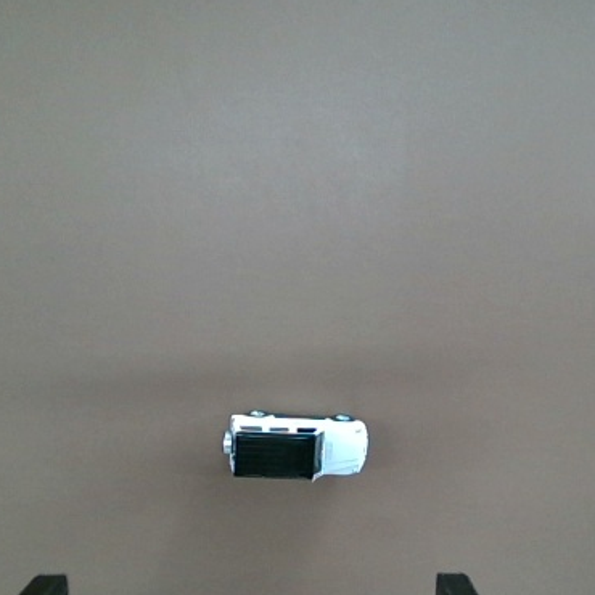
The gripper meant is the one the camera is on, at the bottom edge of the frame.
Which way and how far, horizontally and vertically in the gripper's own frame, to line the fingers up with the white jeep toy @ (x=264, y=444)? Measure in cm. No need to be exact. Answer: Shift 2 cm left and 5 cm down.
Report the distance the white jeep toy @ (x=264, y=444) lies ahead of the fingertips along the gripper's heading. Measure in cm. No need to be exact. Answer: Looks like 38 cm.
